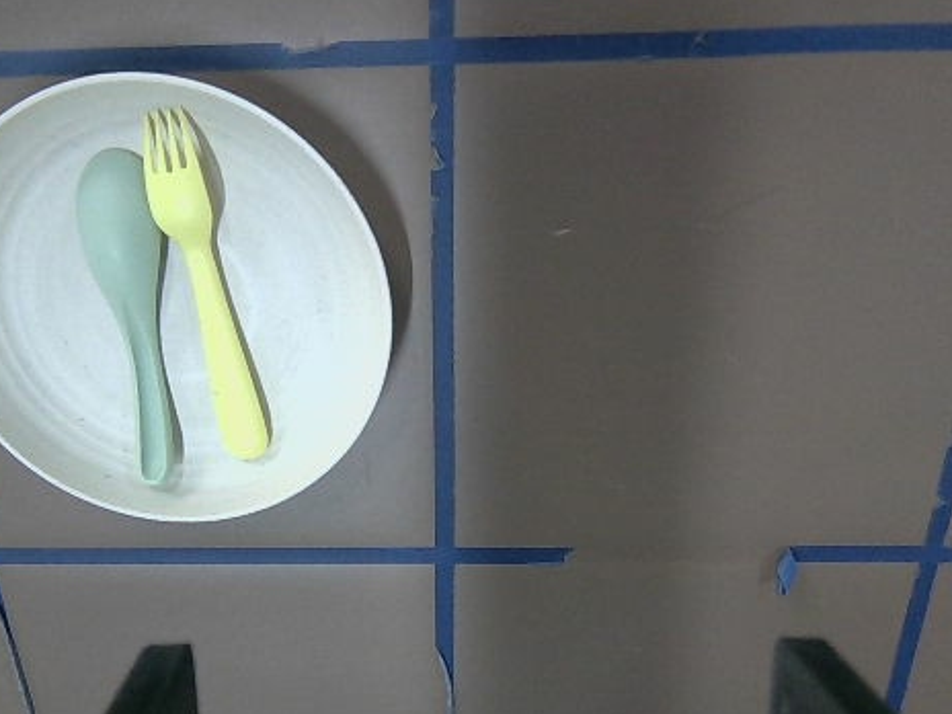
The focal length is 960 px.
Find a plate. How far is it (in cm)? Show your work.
Position in the image: (33, 353)
Edges: (159, 74), (159, 520)
Span in pixels = 520 - 74 = 446 px
Physical span ~ 19.9 cm
Depth = focal length * physical span / span in pixels = 960 * 19.9 / 446 = 42.8 cm
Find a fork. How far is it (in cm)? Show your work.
Position in the image: (175, 152)
Edges: (160, 109), (241, 459)
Span in pixels = sqrt((241 - 160)**2 + (459 - 109)**2) = 359 px
Physical span ~ 15.7 cm
Depth = focal length * physical span / span in pixels = 960 * 15.7 / 359 = 42.0 cm
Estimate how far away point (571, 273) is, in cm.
42.0
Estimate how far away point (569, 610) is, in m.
0.497
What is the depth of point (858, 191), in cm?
39.9
